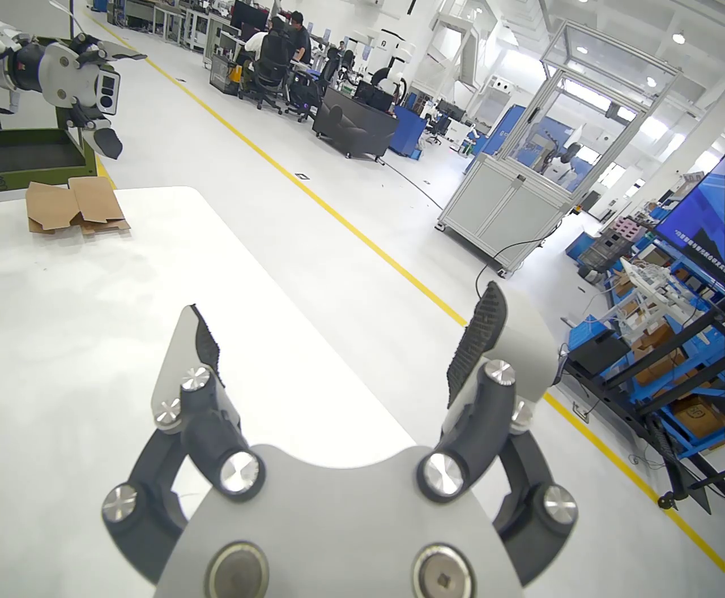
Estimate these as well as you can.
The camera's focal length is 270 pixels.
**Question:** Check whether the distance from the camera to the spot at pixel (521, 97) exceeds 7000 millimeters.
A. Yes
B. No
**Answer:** B.

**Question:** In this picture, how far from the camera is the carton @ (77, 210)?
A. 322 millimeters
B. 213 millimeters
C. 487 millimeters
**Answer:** C.

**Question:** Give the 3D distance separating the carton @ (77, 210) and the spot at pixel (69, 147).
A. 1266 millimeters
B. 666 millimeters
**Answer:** B.

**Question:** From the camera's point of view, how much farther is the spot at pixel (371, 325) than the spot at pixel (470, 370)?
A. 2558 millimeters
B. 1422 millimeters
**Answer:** B.

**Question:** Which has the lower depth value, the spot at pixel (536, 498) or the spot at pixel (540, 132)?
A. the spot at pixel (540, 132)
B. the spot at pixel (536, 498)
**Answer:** B.

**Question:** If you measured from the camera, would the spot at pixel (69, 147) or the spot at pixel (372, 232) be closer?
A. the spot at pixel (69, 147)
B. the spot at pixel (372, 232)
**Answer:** A.

